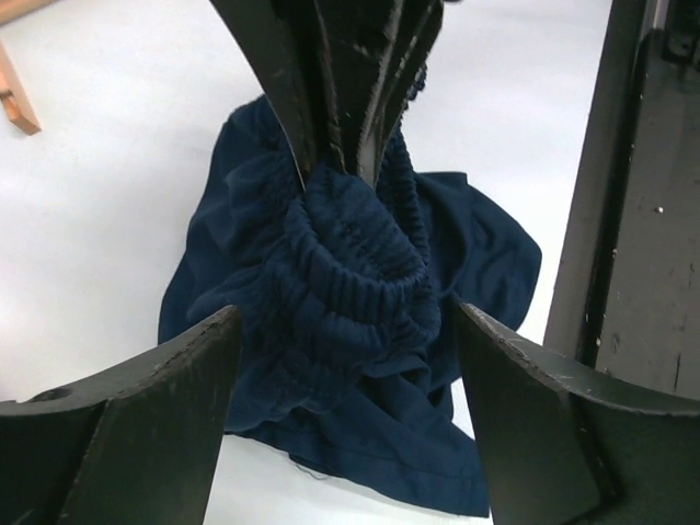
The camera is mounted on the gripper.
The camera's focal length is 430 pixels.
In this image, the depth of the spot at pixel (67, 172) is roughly 0.385 meters.
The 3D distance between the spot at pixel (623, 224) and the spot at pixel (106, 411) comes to 0.401 meters.
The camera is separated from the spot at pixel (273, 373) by 0.150 meters.
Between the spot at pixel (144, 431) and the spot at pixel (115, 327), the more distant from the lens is the spot at pixel (115, 327).
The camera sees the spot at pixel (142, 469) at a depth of 0.079 meters.
